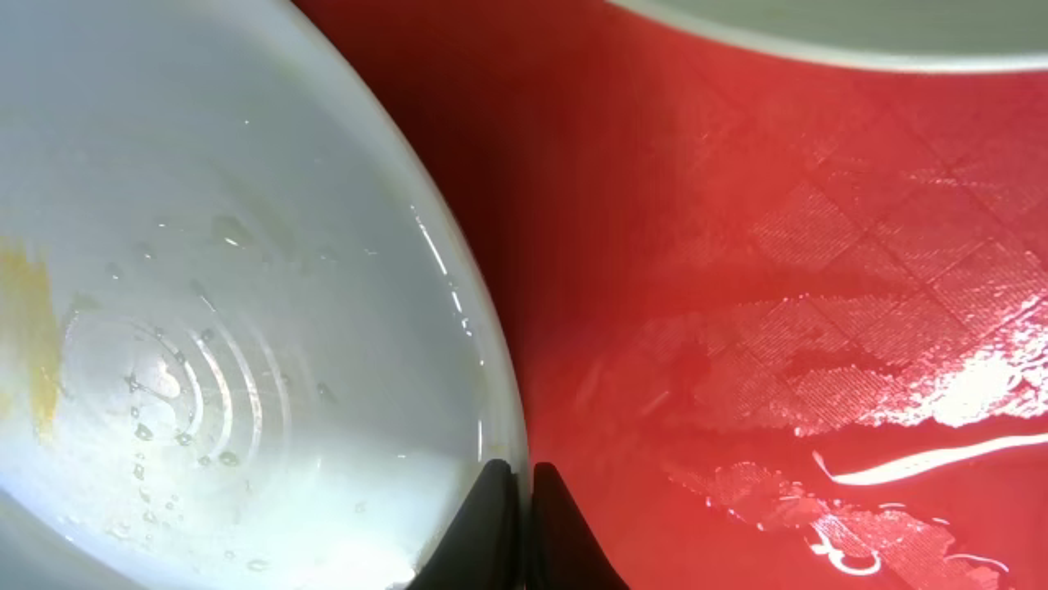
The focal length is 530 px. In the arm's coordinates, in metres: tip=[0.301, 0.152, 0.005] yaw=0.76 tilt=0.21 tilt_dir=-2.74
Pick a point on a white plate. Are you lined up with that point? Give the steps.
White plate: pixel (249, 322)
Going straight down, the gripper lands at: (528, 455)
Offset right in the picture ≈ -0.054 m
Offset up in the picture ≈ 0.025 m
Picture right, in the arm's axes = (cos(yaw), sin(yaw)) = (cos(0.76), sin(0.76)) = (0.725, 0.689)
Picture up, in the arm's axes = (-sin(yaw), cos(yaw)) = (-0.689, 0.725)
Move = offset right × picture right + offset up × picture up = -0.054 × (0.725, 0.689) + 0.025 × (-0.689, 0.725) = (-0.056, -0.019) m
New position = tip + move = (0.301, 0.152) + (-0.056, -0.019) = (0.245, 0.133) m
Distance to move = √((-0.056)² + (-0.019)²) = 0.059 m
Lined up (within 0.02 m)? 0.059 ≥ 0.02, so no
